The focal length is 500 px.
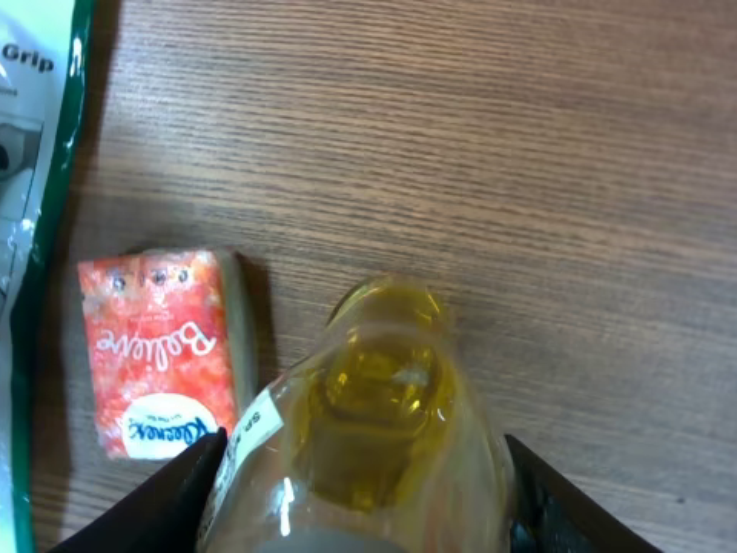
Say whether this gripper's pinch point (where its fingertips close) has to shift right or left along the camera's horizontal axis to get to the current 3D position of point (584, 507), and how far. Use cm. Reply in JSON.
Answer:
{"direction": "right", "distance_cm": 3.1}

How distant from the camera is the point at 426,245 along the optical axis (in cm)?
18.9

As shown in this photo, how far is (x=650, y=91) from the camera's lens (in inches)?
6.98

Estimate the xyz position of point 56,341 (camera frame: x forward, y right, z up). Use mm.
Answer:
(205, -131, -27)

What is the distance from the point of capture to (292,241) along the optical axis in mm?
193

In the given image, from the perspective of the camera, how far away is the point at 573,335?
0.615 feet

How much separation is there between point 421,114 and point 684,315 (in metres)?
0.122

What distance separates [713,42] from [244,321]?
0.638 feet

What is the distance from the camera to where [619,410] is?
0.619 feet

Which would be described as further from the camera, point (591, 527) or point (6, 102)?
point (6, 102)

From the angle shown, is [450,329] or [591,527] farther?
[450,329]

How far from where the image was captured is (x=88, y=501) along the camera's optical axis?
0.692ft

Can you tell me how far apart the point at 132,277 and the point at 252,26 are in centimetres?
10.3

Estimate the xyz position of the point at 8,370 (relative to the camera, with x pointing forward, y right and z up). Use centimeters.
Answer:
(19.0, -14.1, -3.7)

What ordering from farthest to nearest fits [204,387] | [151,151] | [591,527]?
[151,151] → [204,387] → [591,527]

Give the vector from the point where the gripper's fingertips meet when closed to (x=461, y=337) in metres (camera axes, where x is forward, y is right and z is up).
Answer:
(0.096, 0.037, 0.012)

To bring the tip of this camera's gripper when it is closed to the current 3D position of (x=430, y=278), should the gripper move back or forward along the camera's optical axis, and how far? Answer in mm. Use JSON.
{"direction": "forward", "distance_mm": 95}

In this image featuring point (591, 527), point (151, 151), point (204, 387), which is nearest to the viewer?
point (591, 527)

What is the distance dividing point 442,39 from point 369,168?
0.054 m

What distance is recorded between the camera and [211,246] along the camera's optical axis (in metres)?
0.195

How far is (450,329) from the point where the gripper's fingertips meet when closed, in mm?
102

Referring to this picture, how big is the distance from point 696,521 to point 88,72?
0.956ft

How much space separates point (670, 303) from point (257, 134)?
0.167 meters

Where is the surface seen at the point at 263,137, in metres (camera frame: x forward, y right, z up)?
(0.190, -0.040, 0.053)

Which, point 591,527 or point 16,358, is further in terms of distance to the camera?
point 16,358

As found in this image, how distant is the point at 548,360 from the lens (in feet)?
0.621

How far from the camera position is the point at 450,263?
189mm
